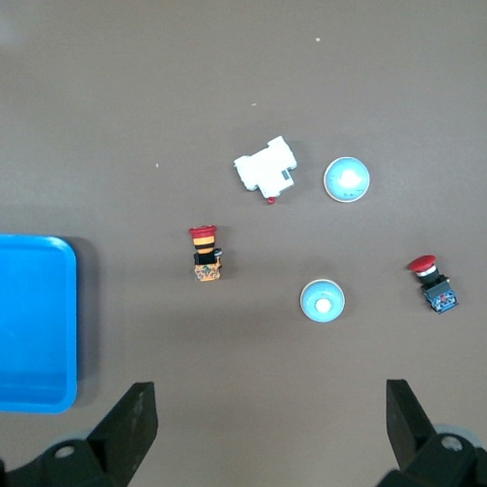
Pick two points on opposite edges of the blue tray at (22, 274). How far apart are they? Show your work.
True size ≈ 26.3 cm
Opposite edges: (23, 235), (23, 411)
Size in the image = 411 - 235 = 176 px
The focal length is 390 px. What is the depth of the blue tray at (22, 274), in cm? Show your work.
Distance = focal length · true size / size in the image = 390 · 26.3 / 176 = 58.3 cm
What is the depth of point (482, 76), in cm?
54.6
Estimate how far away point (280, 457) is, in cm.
60.0
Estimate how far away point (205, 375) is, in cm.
59.4
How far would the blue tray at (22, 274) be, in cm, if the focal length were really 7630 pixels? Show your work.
Distance = focal length · true size / size in the image = 7630 · 26.3 / 176 = 1140.2 cm
